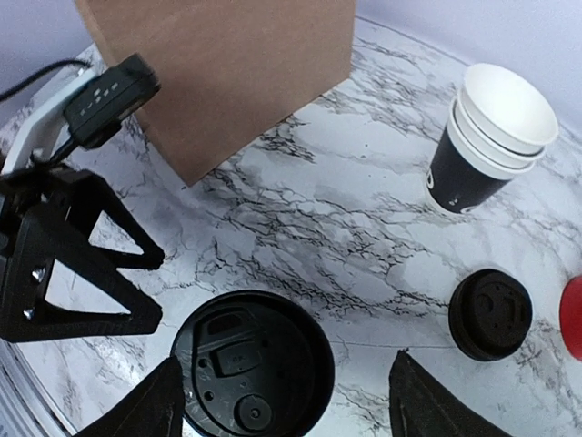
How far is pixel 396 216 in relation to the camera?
0.998ft

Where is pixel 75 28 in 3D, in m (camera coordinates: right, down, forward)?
(-0.442, -0.397, 0.480)

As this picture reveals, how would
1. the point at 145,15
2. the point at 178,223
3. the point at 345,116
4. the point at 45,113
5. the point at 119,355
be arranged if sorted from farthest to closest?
the point at 345,116 > the point at 178,223 > the point at 119,355 > the point at 145,15 > the point at 45,113

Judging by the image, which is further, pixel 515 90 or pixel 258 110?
pixel 258 110

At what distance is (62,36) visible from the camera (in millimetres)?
465

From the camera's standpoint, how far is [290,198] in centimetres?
31.8

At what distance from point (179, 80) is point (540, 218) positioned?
1.383 ft

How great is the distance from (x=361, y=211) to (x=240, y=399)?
8.75 inches

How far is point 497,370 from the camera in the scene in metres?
0.228

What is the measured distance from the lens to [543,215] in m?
0.296

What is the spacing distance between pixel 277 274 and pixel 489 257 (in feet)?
0.728

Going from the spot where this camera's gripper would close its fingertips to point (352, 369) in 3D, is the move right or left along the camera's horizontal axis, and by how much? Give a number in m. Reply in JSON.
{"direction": "right", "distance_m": 0.058}

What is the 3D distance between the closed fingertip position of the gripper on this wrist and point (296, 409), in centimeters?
5.2

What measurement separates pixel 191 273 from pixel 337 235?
0.475 feet

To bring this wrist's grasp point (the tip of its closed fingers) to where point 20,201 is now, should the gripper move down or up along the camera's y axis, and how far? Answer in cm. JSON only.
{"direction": "up", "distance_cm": 5.9}

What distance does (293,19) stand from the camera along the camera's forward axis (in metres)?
0.266

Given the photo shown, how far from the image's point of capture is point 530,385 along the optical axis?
0.707 ft

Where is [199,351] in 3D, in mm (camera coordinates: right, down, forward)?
(-42, 67, 142)

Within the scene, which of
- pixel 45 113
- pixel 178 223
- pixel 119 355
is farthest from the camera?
pixel 178 223

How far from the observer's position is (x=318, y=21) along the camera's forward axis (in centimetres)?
28.6

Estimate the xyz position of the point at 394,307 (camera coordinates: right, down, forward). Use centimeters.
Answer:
(10.0, 8.3, 26.5)

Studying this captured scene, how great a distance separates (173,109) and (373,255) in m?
0.226

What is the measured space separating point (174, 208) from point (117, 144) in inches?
5.51

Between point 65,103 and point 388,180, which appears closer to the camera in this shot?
point 65,103

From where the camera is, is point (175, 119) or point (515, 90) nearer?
point (515, 90)

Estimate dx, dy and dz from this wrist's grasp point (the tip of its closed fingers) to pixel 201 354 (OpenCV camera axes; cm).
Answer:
(-4.2, 1.7, 4.8)

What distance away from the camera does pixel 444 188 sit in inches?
10.65
